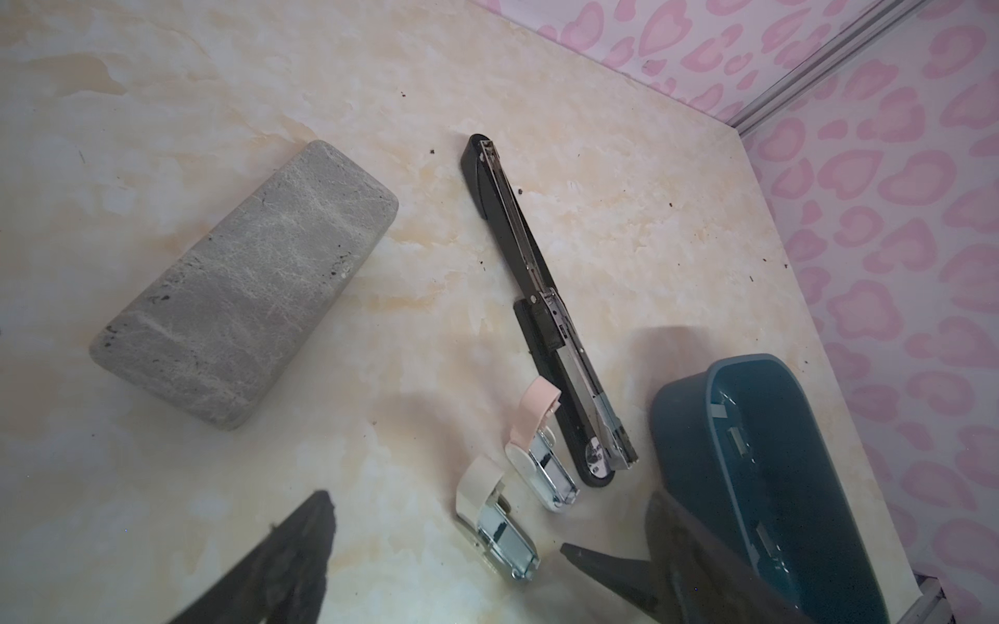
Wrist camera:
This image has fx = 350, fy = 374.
1. If the arm drove the camera straight at either of the grey block at pixel 206,339 or the black stapler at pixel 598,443 at the same speed, which would leave more time to stop before impact?
The black stapler
2. If two balls were rolled at equal speed straight from the camera, one to the grey block at pixel 206,339 and one to the black stapler, which object would be hit later, the black stapler or the grey block at pixel 206,339?
The black stapler
3. If the black stapler is struck on the side facing toward the grey block at pixel 206,339, which way does it get knocked from the camera's view, right or left?
Right
